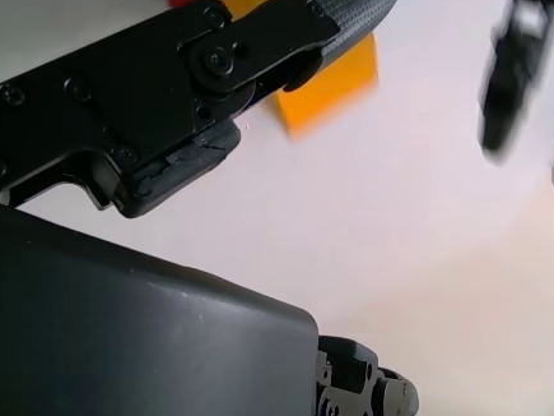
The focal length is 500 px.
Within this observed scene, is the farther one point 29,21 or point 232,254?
point 232,254

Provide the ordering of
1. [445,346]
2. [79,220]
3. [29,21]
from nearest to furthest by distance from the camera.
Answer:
1. [29,21]
2. [79,220]
3. [445,346]

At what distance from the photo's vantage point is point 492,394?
953 mm

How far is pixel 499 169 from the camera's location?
2.164 ft

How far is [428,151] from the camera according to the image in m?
0.52

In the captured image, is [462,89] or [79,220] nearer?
[79,220]

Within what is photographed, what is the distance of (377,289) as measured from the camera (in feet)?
2.54

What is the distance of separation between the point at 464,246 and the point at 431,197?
0.28m

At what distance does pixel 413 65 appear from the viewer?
395mm

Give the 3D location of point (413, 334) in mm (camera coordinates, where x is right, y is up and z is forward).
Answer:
(246, -229, 912)

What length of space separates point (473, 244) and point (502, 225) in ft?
0.22

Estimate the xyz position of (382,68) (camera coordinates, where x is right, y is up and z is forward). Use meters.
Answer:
(0.081, 0.106, 0.378)

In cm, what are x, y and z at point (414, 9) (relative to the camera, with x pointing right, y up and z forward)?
(9.6, 13.9, 34.6)

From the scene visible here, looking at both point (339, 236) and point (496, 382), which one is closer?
point (339, 236)

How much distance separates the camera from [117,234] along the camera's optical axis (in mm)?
358

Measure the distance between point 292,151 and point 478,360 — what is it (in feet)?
2.42

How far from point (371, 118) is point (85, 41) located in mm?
250

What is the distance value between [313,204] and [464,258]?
53.8cm

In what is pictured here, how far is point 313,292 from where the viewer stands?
644 mm

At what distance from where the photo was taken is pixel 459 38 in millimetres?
400

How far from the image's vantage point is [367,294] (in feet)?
2.52

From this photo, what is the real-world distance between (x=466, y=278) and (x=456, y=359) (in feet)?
0.49

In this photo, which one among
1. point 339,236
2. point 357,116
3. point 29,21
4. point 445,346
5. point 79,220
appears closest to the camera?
point 29,21
